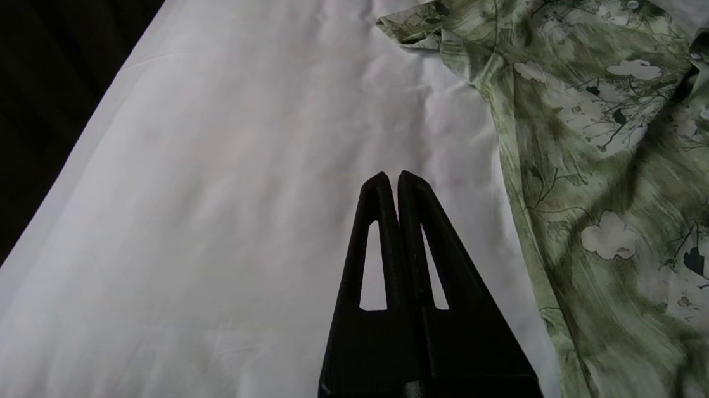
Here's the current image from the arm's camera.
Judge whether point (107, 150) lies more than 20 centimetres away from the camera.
Yes
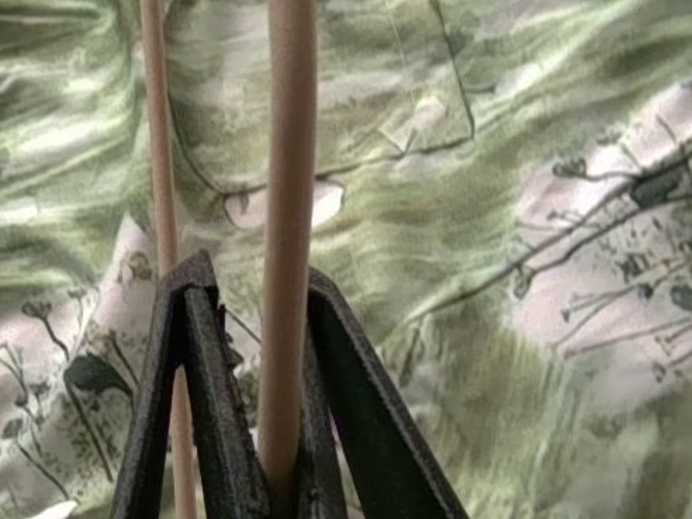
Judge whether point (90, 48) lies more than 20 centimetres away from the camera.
Yes
